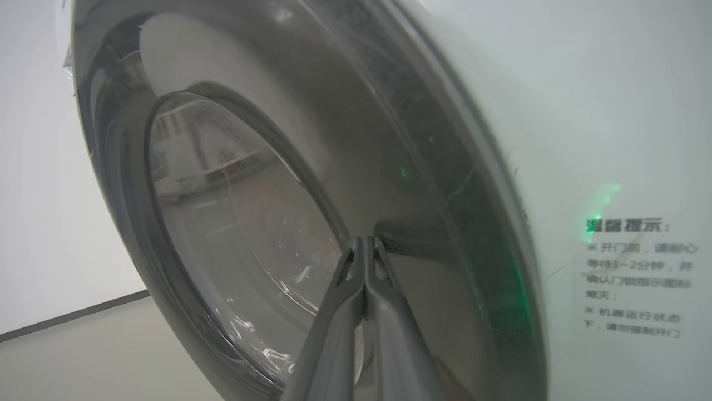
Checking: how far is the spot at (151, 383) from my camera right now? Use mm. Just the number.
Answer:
897
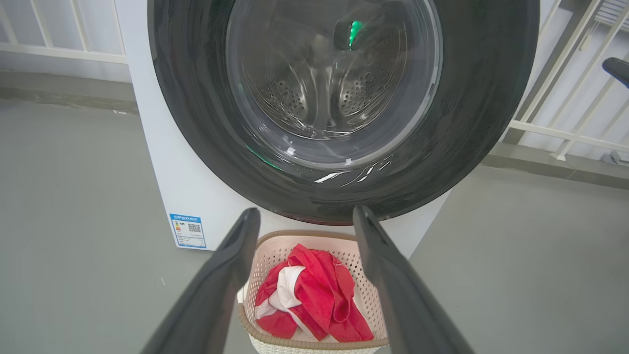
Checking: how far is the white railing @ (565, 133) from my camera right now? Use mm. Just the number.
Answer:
1275
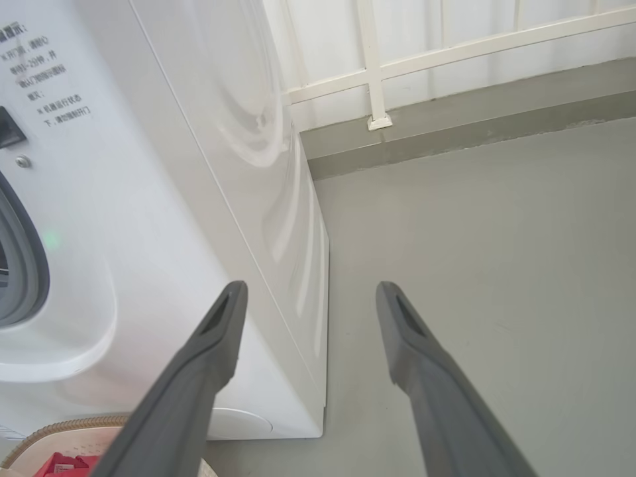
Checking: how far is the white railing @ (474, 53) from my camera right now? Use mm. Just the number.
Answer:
1018
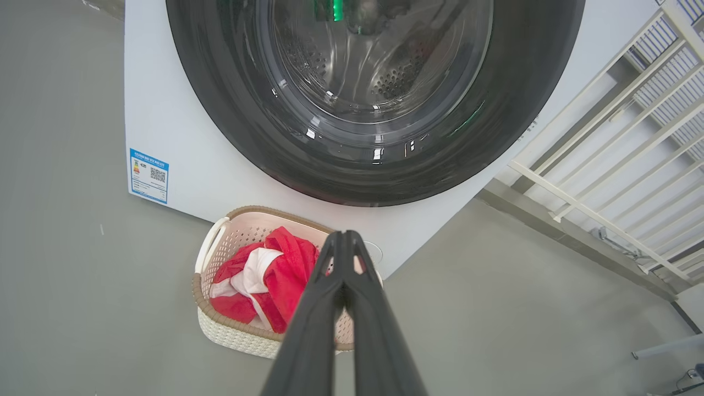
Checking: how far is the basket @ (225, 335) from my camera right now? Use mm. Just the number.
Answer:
413
